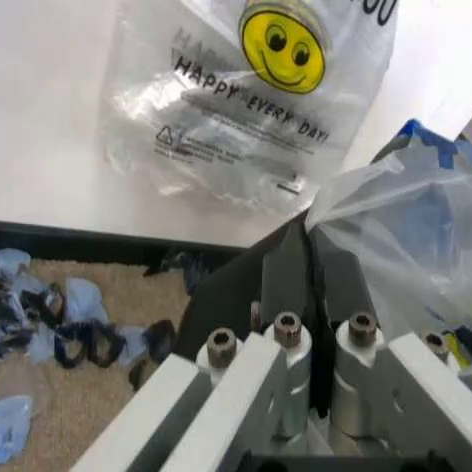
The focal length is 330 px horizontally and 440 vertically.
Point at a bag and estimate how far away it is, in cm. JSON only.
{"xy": [239, 99], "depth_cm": 37.8}
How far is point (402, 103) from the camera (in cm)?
57.2
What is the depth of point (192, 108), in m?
0.37
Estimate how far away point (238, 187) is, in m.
0.44
